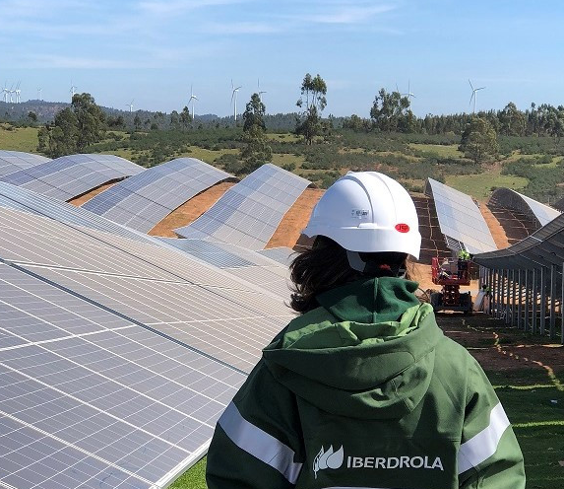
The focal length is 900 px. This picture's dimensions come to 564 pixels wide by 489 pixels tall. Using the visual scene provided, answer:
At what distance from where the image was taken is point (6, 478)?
6.25m

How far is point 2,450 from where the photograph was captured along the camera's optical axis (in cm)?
660

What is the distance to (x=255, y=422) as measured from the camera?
3.02 metres

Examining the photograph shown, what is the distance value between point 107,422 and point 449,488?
5470 mm

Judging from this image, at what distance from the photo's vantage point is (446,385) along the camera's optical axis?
3.10 meters

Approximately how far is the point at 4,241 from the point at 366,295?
9.84 metres

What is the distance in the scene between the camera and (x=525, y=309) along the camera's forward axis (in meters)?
36.7

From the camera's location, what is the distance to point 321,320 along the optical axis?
3.17 meters

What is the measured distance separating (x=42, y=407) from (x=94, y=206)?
33.5 meters

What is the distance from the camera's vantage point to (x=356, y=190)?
3.47 m

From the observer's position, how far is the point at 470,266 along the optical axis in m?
46.7

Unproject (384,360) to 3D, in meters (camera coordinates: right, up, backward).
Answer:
(0.33, -0.38, -2.95)

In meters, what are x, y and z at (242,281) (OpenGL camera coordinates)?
(-0.99, -0.93, -22.70)

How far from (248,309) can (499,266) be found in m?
26.6

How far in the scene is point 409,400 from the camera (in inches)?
118

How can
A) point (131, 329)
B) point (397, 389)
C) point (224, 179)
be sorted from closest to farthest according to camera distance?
point (397, 389)
point (131, 329)
point (224, 179)

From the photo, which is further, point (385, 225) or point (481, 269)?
point (481, 269)

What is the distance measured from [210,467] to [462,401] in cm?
89

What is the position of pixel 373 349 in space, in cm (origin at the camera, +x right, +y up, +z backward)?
(30, -34, -293)

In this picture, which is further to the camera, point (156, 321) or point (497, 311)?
point (497, 311)

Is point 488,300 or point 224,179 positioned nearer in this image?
point 488,300

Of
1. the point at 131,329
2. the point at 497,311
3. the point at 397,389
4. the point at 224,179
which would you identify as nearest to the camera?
the point at 397,389

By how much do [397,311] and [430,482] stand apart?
60cm
